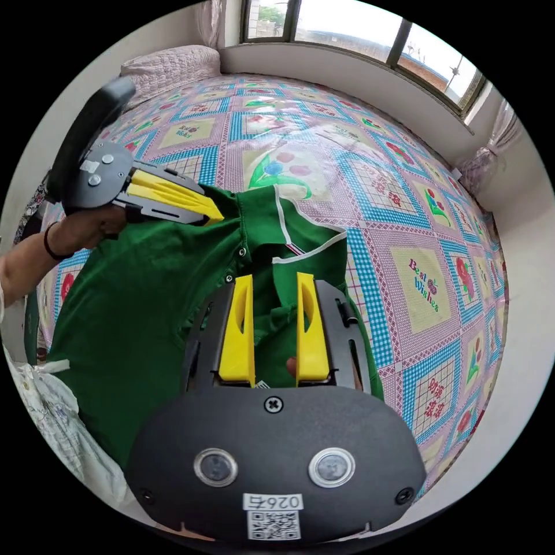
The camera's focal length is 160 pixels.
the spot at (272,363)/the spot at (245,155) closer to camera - The spot at (272,363)
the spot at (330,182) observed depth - 0.352 m
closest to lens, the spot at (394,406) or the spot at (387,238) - The spot at (394,406)
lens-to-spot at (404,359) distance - 0.251 m
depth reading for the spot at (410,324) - 0.273 m
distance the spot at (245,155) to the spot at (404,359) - 0.620 m
